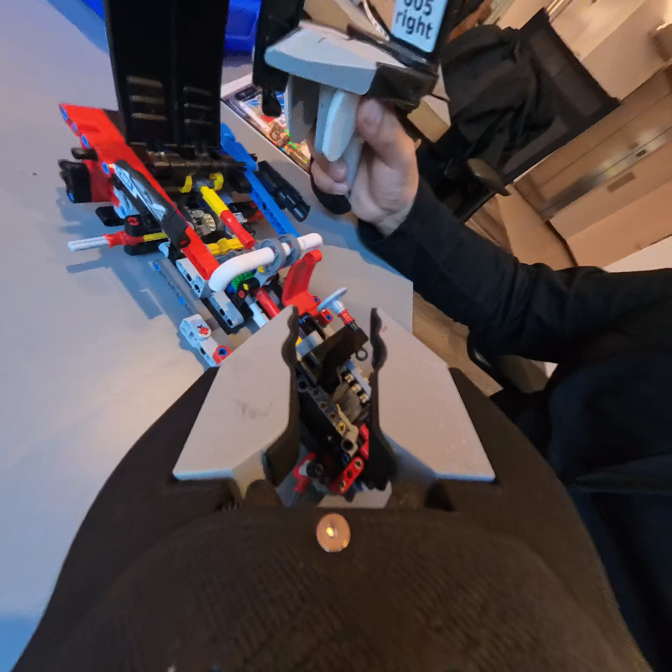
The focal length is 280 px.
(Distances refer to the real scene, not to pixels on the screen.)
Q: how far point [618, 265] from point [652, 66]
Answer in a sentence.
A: Between point [618, 265] and point [652, 66], the distance is 369.2 centimetres.
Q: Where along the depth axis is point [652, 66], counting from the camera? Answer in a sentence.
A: Point [652, 66] sits 366.7 centimetres from the camera.
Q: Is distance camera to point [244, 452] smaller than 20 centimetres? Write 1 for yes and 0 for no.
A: 1
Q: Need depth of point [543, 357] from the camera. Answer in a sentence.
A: The range from the camera to point [543, 357] is 38.4 centimetres.
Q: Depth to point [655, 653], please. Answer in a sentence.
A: From the lens, point [655, 653] is about 17.4 centimetres away.
